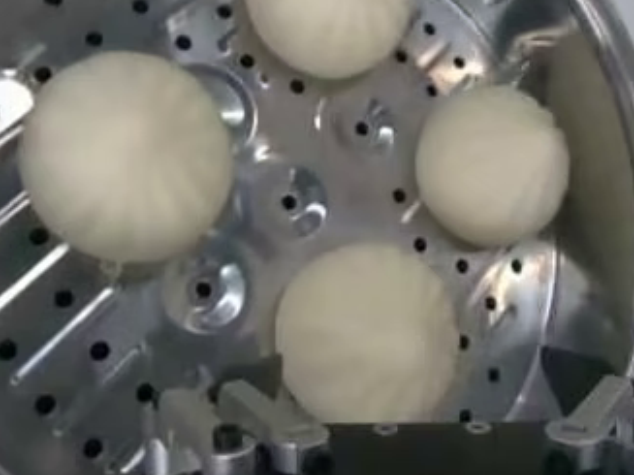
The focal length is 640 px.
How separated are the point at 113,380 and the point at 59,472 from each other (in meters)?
0.03

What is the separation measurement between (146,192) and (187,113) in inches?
1.25

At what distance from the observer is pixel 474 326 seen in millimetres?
296

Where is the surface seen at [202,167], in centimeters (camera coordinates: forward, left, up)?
(22.9, 3.9, 2.5)

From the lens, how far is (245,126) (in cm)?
28.1

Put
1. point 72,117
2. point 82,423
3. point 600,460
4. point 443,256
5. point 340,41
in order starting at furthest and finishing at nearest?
point 443,256 → point 340,41 → point 82,423 → point 72,117 → point 600,460

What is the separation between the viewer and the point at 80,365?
0.24 m

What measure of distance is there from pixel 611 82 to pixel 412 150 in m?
0.10

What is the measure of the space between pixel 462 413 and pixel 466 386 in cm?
1.3

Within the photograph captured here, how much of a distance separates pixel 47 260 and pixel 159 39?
0.10 meters

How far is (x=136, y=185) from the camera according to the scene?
0.22 meters

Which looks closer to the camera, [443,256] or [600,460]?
[600,460]

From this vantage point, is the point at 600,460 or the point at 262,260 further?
the point at 262,260

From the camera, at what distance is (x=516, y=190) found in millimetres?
267

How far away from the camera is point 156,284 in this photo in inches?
10.12

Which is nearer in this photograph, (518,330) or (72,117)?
(72,117)

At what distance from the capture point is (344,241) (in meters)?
0.28

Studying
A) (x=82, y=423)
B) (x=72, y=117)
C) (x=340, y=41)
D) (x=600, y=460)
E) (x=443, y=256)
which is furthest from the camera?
(x=443, y=256)

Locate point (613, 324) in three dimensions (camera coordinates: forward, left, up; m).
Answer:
(0.262, -0.127, -0.037)

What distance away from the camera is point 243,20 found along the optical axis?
29.0 cm

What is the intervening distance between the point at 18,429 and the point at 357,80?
19.8cm

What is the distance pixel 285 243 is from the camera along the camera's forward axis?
0.28m

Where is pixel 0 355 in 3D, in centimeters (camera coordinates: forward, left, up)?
(23.7, 11.0, -4.1)
